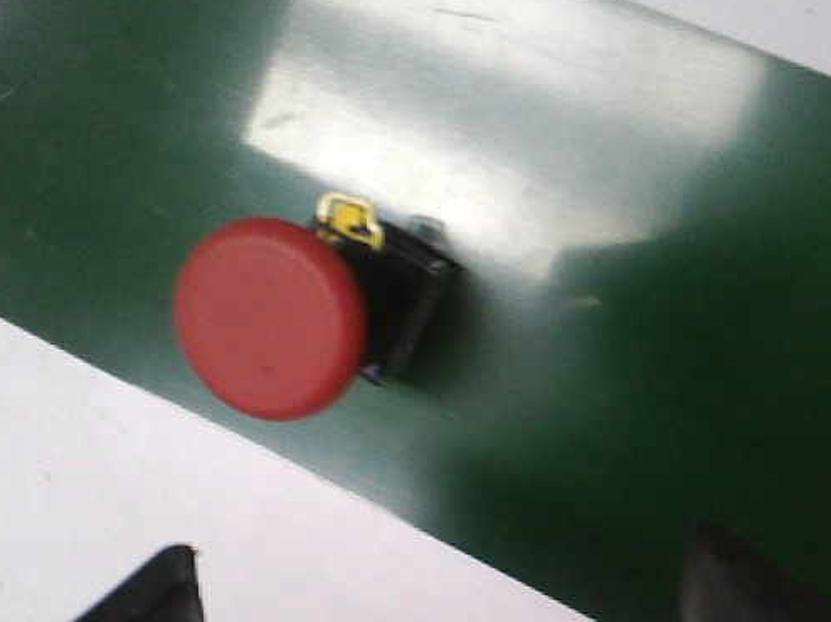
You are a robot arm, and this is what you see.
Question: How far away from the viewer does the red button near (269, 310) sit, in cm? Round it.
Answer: 17

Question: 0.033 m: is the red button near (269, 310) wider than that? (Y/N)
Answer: Y

